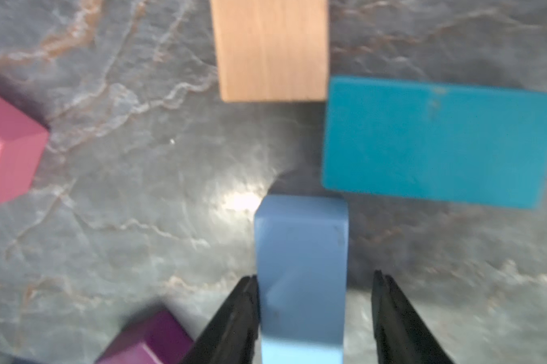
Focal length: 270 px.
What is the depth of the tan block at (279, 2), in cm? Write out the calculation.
Physical span ≈ 3.0 cm
Edges: (210, 4), (328, 2)
Span in pixels = √((328 − 210)² + (4 − 2)²) = 118 px
Depth = focal length × physical span ÷ span in pixels = 270 × 3.0 ÷ 118 = 6.9 cm
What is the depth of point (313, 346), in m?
0.092
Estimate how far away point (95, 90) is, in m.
0.091
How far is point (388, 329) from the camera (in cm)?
8.2
